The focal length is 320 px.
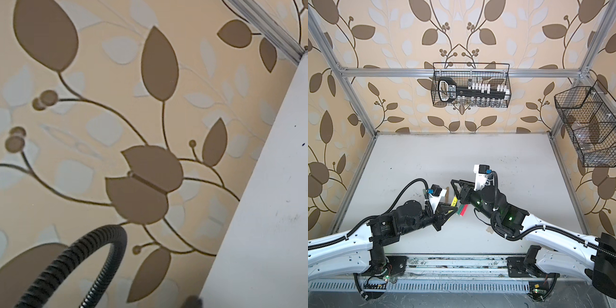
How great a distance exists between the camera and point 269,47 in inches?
30.55

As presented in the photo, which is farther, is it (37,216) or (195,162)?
(195,162)

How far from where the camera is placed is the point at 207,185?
2.391ft

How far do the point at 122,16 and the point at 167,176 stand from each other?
31.9 centimetres

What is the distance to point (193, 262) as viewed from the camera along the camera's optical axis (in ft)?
2.36

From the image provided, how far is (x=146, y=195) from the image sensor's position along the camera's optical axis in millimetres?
697

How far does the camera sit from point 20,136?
0.65 meters

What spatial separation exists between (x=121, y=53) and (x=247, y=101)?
0.981 ft

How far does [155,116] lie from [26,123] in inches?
8.58

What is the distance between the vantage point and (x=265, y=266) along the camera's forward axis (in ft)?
1.61

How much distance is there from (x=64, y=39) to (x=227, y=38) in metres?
0.34

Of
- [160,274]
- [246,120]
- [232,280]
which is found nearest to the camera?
[232,280]

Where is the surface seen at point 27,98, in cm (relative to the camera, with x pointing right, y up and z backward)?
(-20.1, 9.2, -65.3)

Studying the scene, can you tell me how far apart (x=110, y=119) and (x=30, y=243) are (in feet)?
0.77

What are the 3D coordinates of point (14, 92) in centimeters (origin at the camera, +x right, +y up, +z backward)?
(-21.7, 10.0, -64.9)

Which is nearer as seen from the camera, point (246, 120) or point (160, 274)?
point (160, 274)

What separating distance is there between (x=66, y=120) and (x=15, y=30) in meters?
0.16

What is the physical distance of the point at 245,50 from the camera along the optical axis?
75.8 centimetres

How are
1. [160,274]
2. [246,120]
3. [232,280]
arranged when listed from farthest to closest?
[246,120] → [160,274] → [232,280]

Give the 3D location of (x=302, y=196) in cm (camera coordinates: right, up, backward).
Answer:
(24.1, -6.9, -48.3)

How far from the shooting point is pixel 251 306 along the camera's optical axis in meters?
0.48

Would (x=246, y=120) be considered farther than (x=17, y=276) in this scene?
Yes

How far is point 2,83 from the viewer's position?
25.38 inches
